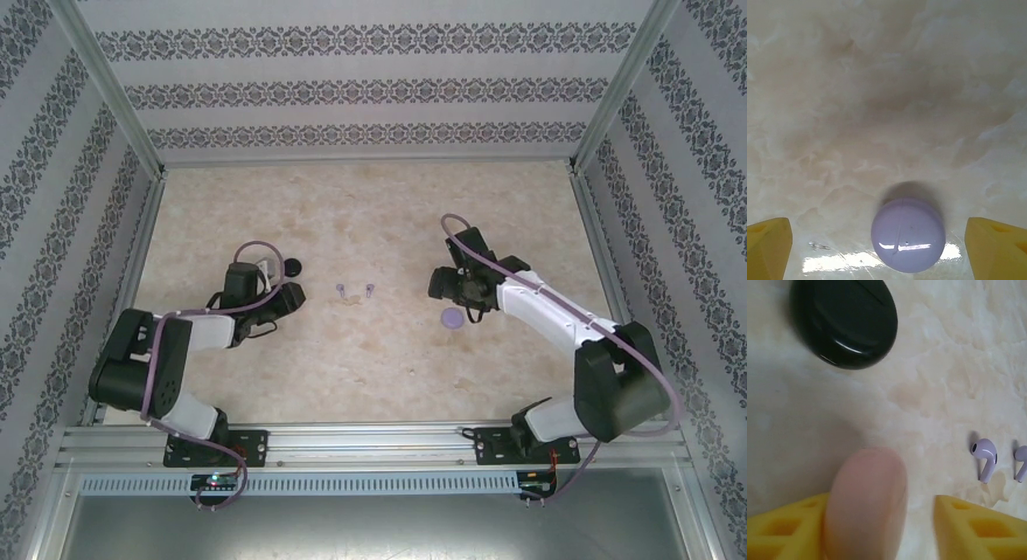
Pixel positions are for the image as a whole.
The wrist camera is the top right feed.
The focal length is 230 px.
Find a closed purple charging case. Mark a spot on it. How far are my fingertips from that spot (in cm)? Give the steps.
Where the fingertips would meet: pixel (878, 229), depth ≈ 9.3 cm
Closed purple charging case: pixel (907, 234), depth ≈ 14.2 cm
Ahead = object depth - fingertip depth = 14.2 - 9.3 = 4.9 cm
Right of the fingertips ≈ 1.8 cm
Down from the fingertips ≈ 2.2 cm
Total distance = √(ahead² + right² + down²) = √(4.9² + 1.8² + 2.2²) = 5.7 cm
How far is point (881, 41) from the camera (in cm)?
16.2
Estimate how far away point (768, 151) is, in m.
0.183
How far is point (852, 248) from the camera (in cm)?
17.4
